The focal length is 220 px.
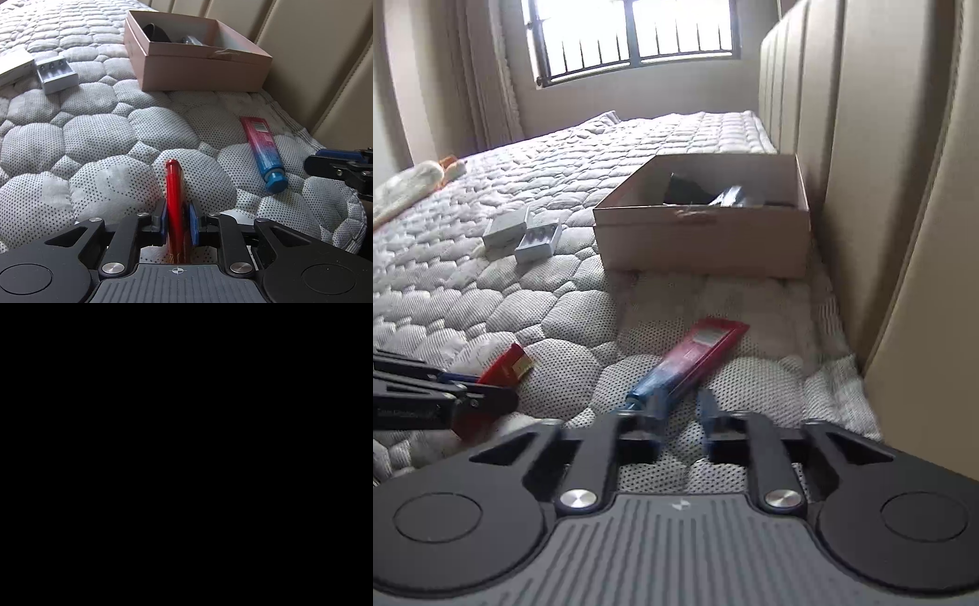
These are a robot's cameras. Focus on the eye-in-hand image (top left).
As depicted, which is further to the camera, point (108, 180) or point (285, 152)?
point (285, 152)

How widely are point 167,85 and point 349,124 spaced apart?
10.33 inches

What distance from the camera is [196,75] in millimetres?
279

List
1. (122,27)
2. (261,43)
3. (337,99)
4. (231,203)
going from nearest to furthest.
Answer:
(231,203) < (337,99) < (261,43) < (122,27)

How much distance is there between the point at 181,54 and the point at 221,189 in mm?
168

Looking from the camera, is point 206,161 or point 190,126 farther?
point 190,126

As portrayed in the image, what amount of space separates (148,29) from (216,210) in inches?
12.99

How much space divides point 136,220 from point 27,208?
9.9 cm

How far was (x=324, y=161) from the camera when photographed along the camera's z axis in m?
0.169

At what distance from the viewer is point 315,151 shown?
0.269 meters

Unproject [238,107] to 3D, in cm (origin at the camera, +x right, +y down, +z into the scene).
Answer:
(7.3, -6.2, 29.6)

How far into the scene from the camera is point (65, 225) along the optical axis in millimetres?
127

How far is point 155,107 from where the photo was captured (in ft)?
0.817

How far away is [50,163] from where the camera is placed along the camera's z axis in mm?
162

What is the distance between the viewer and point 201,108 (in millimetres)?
278

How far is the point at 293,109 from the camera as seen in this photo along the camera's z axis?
0.319 meters

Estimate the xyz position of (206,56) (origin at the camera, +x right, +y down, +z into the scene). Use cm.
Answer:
(2.6, -12.2, 26.0)

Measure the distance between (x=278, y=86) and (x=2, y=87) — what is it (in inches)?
17.00

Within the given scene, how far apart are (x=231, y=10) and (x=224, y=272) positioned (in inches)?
18.83

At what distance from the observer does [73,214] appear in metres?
0.136

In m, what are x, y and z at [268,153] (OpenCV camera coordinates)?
(0.088, 0.002, 0.220)

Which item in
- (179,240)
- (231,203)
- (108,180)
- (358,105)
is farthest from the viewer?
(358,105)
